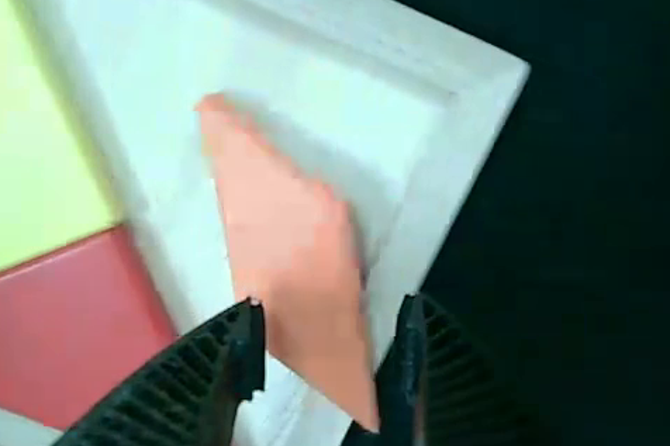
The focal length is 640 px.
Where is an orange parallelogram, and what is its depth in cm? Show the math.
Pixel: (286, 239)
Endpoints: (232, 276), (361, 248)
Size in the image = √((361 - 232)² + (276 - 248)²) = 132 px
Real size ≈ 2.9 cm
Distance from the camera = focal length · real size / size in the image = 640 · 2.9 / 132 = 14.1 cm
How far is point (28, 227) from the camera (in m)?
0.138
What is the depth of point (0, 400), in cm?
14.9
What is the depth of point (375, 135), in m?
0.133
